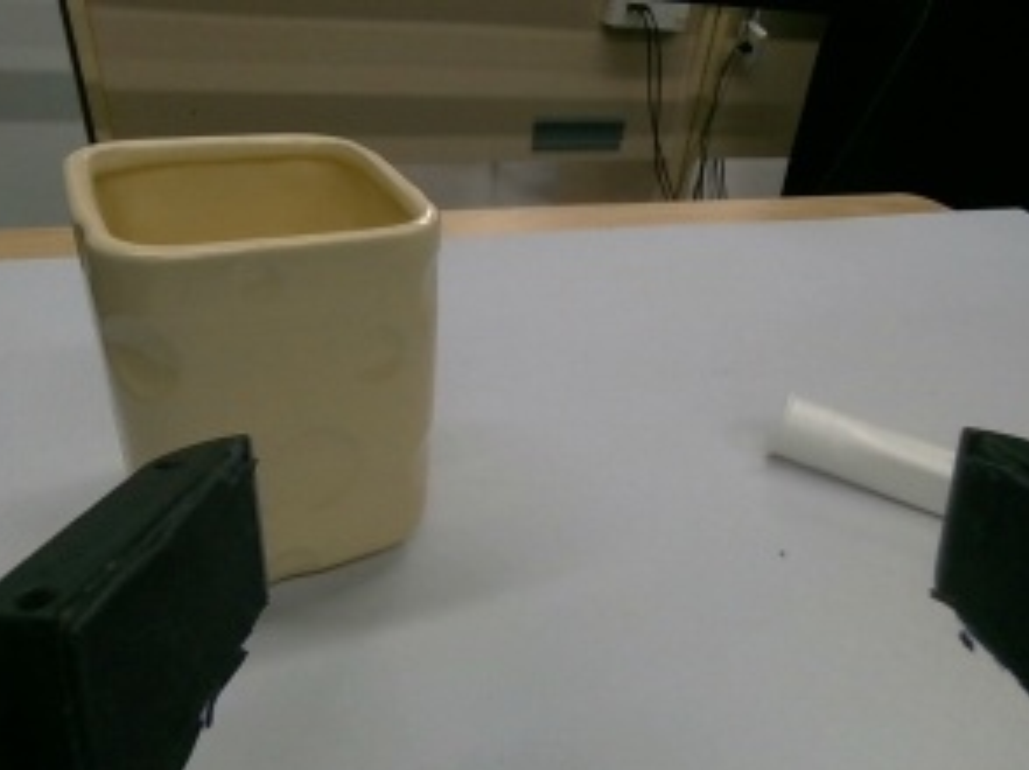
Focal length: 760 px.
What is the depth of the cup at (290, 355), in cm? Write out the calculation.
Actual size ≈ 7.7 cm
Opposite edges: (110, 362), (431, 351)
Size in the image = √((431 − 110)² + (362 − 351)²) = 321 px
Distance from the camera = focal length × actual size / size in the image = 760 × 7.7 / 321 = 18.2 cm
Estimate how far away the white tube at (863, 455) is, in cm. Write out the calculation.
Actual size ≈ 2.3 cm
Opposite edges: (854, 482), (874, 425)
Size in the image = √((874 − 854)² + (482 − 425)²) = 60 px
Distance from the camera = focal length × actual size / size in the image = 760 × 2.3 / 60 = 29.1 cm
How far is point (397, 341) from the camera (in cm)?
19.5
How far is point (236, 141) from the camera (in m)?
0.220
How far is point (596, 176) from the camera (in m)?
1.630
